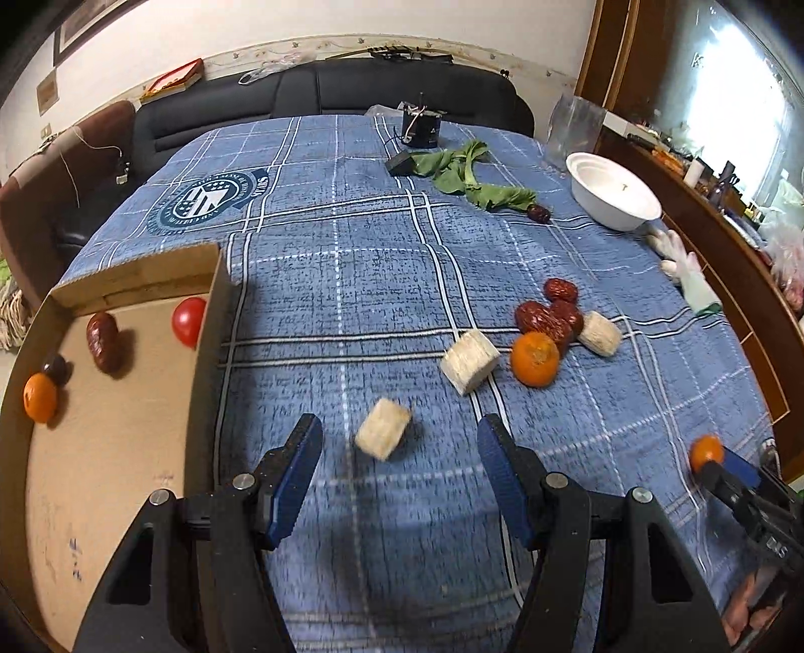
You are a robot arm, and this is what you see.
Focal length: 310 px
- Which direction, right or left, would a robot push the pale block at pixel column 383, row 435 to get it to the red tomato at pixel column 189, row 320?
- Left.
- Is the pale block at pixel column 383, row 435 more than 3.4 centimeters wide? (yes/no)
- No.
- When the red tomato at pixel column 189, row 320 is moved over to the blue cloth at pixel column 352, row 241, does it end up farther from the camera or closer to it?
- Farther.
